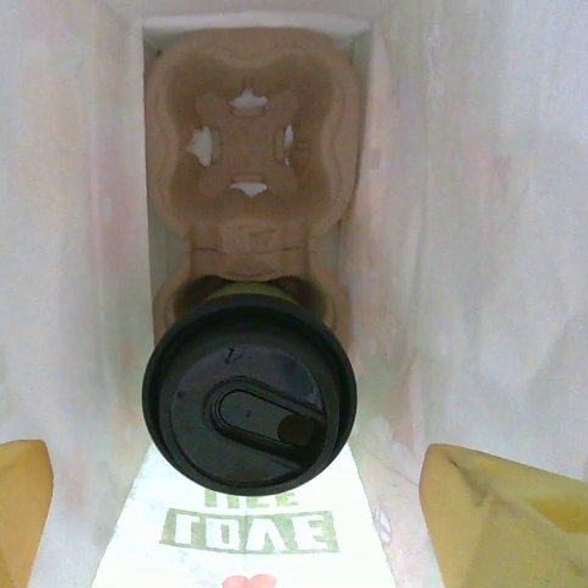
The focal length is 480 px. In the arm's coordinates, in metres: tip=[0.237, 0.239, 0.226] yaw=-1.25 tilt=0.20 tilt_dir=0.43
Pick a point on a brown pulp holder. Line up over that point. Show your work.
Brown pulp holder: at (240, 238)
Spot straight below the gripper: (243, 314)
Gap right in the picture ≈ -0.002 m
Gap up in the picture ≈ 0.019 m
Picture right, in the arm's axes = (cos(yaw), sin(yaw)) = (cos(-1.25), sin(-1.25)) = (0.315, -0.949)
Picture up, in the arm's axes = (-sin(yaw), cos(yaw)) = (0.949, 0.315)
Move = gap right × picture right + gap up × picture up = -0.002 × (0.315, -0.949) + 0.019 × (0.949, 0.315) = (0.017, 0.008) m
Goal = tip + move = (0.237, 0.239) + (0.017, 0.008) = (0.254, 0.247) m
Distance to move = √(0.017² + 0.008²) = 0.019 m
Lined up already (within 0.02 m)? 0.019 < 0.02, so yes
